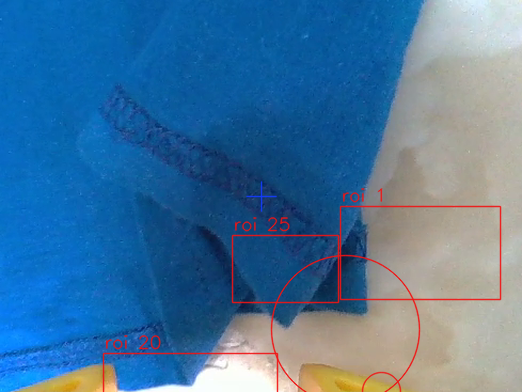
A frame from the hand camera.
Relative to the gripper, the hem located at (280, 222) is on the right.
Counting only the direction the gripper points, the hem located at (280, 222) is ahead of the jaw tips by 0.7 centimetres.
